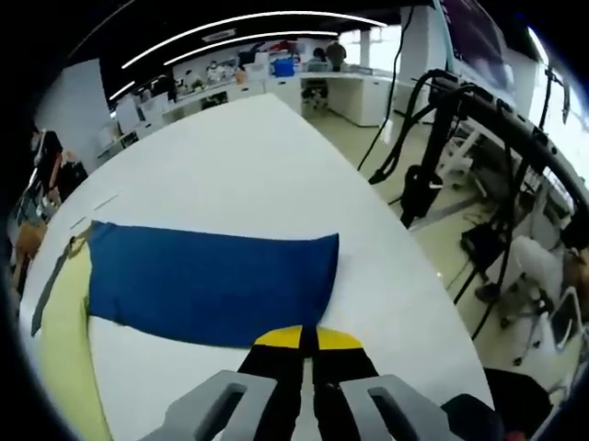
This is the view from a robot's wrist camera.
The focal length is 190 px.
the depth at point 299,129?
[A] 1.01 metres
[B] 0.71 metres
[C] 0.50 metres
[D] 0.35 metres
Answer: [D]
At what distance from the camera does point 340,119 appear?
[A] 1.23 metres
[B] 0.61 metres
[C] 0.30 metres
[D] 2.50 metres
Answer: [D]
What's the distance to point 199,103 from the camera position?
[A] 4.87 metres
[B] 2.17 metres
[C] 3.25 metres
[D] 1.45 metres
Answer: [C]
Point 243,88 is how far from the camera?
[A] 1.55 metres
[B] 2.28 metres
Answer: [A]
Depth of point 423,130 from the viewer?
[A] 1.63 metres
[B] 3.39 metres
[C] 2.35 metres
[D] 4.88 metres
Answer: [C]
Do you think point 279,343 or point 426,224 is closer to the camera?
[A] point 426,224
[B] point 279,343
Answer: [B]
